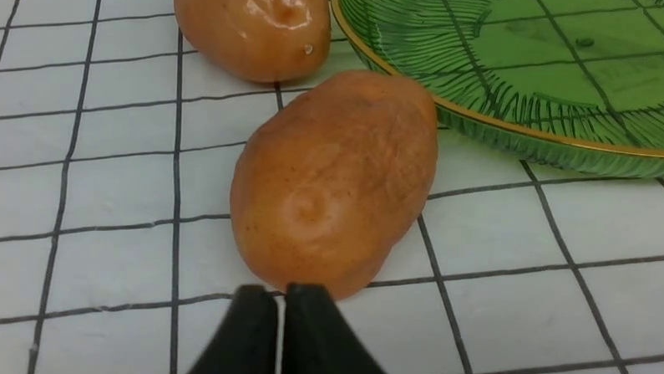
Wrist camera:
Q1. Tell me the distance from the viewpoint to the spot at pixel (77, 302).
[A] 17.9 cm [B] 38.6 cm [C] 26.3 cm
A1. [C] 26.3 cm

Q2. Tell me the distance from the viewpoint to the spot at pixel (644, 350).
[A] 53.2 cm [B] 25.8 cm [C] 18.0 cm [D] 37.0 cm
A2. [B] 25.8 cm

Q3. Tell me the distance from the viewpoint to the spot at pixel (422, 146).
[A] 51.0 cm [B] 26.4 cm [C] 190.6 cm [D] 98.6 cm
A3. [B] 26.4 cm

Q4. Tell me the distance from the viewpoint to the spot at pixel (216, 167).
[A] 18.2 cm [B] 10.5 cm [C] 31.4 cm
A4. [C] 31.4 cm

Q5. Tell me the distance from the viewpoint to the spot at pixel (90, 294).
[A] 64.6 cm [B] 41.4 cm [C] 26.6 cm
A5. [C] 26.6 cm

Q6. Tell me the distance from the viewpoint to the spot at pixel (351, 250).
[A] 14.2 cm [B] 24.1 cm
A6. [B] 24.1 cm

